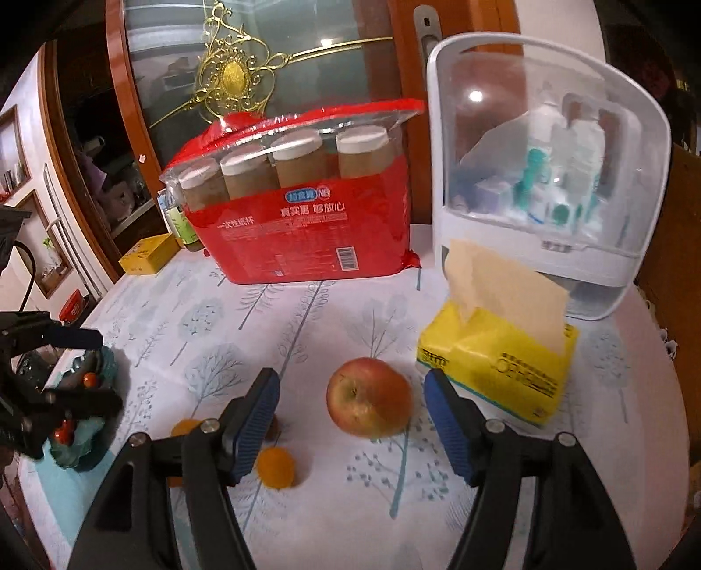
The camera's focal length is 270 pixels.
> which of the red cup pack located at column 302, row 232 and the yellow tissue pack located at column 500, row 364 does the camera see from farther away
the red cup pack
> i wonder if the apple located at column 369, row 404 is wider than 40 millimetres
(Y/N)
Y
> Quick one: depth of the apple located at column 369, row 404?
175 millimetres
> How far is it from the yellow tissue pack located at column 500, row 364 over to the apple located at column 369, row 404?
102 millimetres
